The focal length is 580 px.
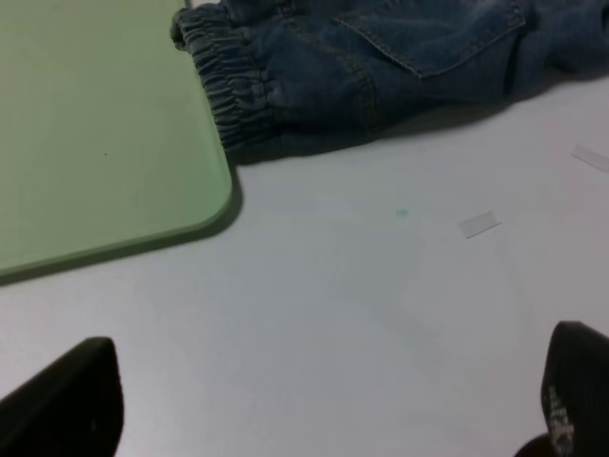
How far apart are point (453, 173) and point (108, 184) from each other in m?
0.216

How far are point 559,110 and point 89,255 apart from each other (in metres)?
0.320

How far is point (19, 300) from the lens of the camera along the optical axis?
32.0 cm

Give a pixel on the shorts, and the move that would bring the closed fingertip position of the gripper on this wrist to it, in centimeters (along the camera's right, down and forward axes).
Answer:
(381, 66), offset (4.2, -13.2, 23.5)

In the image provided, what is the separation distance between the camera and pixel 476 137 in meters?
0.386

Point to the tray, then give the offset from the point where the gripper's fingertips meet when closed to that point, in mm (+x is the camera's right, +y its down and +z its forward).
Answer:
(95, 144), offset (-137, -84, 243)

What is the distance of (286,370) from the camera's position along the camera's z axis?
30.4 centimetres

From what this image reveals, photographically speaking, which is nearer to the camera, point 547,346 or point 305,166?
point 547,346

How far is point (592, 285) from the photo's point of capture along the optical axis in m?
0.333

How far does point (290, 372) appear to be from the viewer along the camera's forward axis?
0.304 meters

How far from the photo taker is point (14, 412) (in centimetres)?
8.9

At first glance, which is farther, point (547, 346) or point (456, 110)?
point (456, 110)

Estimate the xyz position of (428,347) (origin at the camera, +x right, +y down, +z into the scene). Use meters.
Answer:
(0.065, 0.063, 0.313)

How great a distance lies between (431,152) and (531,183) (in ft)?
0.213

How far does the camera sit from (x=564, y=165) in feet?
1.230

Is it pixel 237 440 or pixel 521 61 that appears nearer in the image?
pixel 237 440

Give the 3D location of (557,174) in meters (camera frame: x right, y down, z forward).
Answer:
(0.159, -0.035, 0.371)

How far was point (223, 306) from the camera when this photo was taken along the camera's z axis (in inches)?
12.68

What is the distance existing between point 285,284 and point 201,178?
8.9 cm
